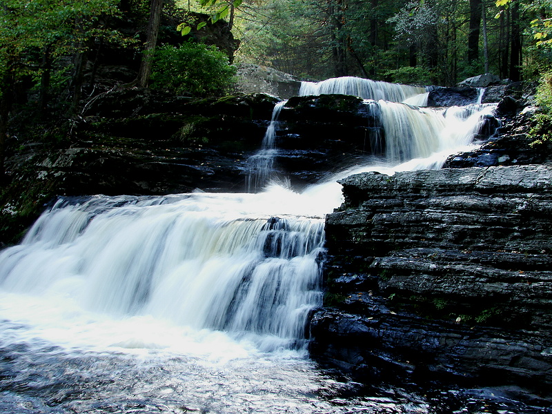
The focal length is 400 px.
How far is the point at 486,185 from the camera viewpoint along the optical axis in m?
5.01

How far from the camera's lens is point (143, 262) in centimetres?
706

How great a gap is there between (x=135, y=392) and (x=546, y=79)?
9937 mm

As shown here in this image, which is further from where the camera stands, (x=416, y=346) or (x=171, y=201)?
(x=171, y=201)

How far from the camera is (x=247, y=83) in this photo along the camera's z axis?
19375 mm

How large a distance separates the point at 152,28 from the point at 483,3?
46.7ft

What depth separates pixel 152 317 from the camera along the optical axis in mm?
6039

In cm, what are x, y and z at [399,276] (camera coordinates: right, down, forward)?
(147, 83, 472)

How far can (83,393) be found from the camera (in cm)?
360

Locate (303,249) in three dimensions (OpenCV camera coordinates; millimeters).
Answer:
(417, 633, 5906)

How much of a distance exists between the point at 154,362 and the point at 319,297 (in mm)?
2176

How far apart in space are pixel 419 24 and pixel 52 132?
16.0 meters

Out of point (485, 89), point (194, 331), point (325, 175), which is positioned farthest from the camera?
point (485, 89)

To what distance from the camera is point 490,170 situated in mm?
5246

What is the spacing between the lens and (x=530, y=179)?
485cm

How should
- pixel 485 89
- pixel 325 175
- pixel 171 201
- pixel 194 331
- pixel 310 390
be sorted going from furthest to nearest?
1. pixel 485 89
2. pixel 325 175
3. pixel 171 201
4. pixel 194 331
5. pixel 310 390

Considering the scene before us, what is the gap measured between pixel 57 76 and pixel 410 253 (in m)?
15.0

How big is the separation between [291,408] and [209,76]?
1302cm

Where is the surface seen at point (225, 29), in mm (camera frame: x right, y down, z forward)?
(-2494, -8859, 19734)

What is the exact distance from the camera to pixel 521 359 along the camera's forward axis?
3.78 m

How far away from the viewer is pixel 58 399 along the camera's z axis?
349 centimetres

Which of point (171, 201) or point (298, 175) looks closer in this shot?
point (171, 201)

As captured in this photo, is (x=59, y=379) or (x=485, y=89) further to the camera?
(x=485, y=89)
